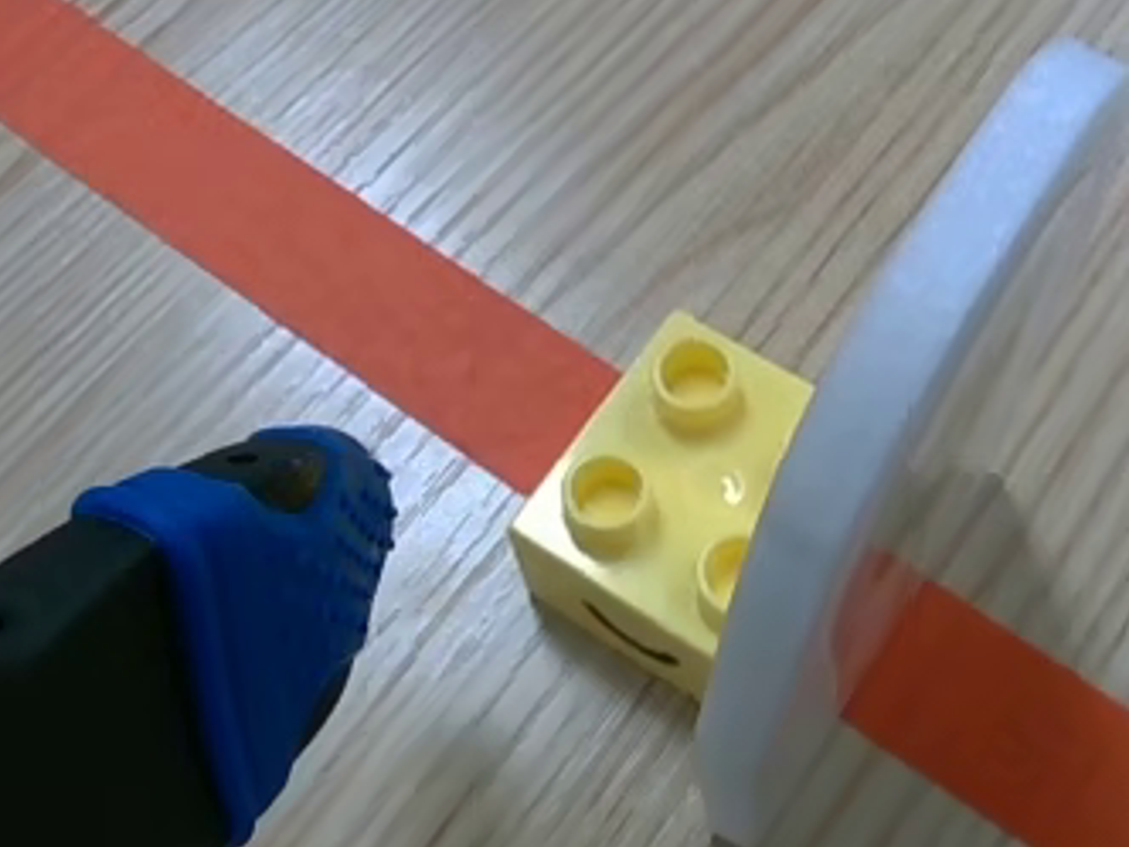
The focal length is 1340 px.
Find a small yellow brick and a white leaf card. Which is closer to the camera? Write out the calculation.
Small yellow brick: pixel (664, 505), depth ≈ 13.7 cm
White leaf card: pixel (858, 433), depth ≈ 8.0 cm
Comparison: 8.0 < 13.7
Closer to the camera: white leaf card
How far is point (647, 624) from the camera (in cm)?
13.3
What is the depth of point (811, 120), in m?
0.185
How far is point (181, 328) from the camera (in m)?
0.168
